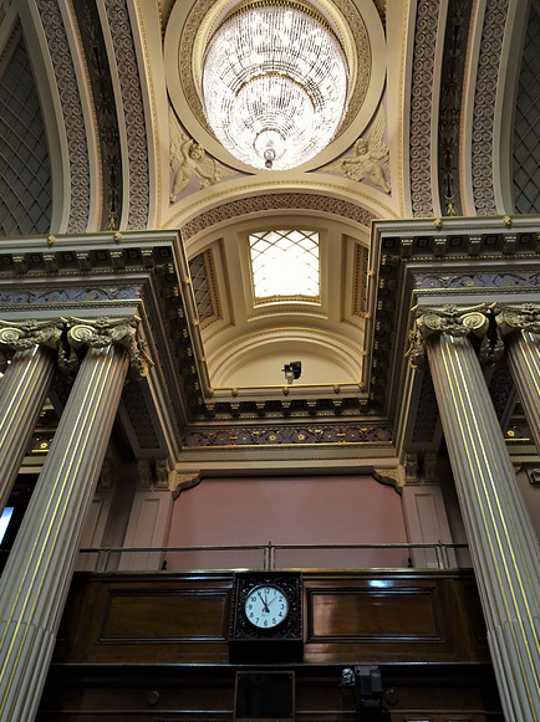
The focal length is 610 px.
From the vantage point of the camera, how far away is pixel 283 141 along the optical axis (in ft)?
28.8

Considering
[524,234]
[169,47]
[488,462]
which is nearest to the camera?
[488,462]

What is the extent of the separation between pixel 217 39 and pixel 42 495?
720 cm

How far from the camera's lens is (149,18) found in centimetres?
866

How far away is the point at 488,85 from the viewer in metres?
8.32

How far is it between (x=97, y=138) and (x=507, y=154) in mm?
5867

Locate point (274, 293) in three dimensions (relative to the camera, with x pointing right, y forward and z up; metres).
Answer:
(0.08, 11.49, 1.27)

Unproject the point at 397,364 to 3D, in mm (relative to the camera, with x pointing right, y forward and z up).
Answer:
(1773, 8402, -52)

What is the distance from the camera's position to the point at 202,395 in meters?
9.68

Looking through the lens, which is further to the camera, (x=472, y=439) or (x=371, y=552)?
(x=371, y=552)

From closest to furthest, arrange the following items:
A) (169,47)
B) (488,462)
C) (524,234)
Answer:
(488,462), (524,234), (169,47)

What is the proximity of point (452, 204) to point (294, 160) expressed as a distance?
238 centimetres

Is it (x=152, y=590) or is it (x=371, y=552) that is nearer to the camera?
(x=152, y=590)

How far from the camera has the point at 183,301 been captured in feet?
27.1

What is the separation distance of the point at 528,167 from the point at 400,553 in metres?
5.69

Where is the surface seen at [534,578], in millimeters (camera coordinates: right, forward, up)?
(2113, 4815, -1740)

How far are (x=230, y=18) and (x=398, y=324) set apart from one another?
538 centimetres

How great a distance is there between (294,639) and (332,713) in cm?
67

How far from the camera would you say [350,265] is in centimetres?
1045

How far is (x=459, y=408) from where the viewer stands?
19.8 ft

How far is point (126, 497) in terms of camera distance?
29.4ft

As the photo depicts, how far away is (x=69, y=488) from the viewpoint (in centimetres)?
563

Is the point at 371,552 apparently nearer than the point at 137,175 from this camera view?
Yes
